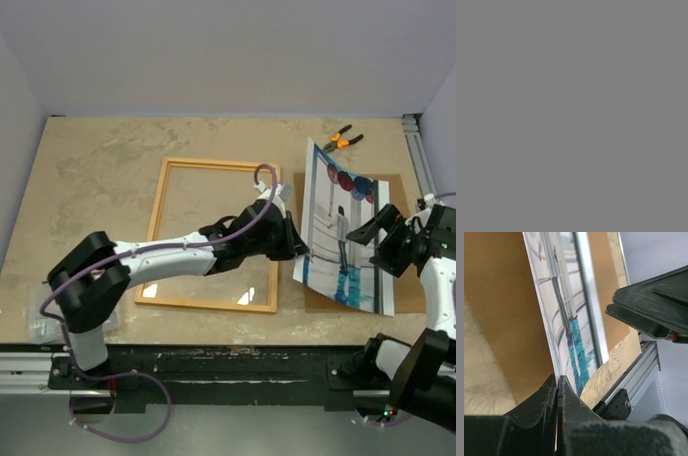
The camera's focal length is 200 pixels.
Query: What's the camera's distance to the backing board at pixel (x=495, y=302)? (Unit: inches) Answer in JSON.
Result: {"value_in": 9.2}
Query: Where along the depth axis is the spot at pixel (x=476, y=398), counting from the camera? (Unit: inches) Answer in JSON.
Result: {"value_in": 8.7}
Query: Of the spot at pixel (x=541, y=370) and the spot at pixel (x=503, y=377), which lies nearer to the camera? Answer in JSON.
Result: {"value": "spot at pixel (x=503, y=377)"}
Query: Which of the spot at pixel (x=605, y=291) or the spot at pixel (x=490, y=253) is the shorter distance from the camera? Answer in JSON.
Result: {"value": "spot at pixel (x=490, y=253)"}
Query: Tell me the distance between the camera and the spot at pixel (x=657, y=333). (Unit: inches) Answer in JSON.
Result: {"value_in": 10.7}
